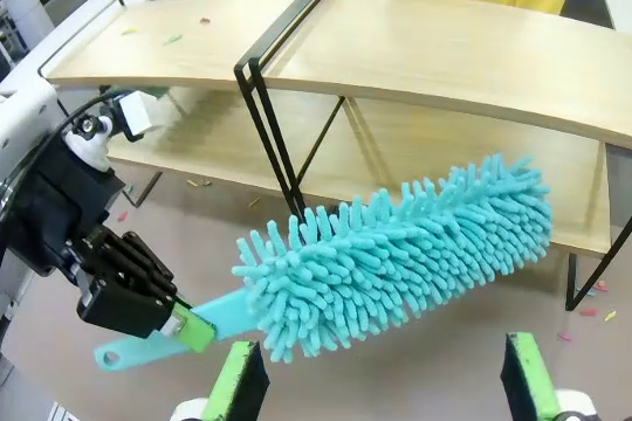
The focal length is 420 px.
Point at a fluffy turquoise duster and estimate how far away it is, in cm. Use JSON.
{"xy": [379, 261], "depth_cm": 31.4}
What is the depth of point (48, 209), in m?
0.204
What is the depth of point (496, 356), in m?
0.552
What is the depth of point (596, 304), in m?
0.574
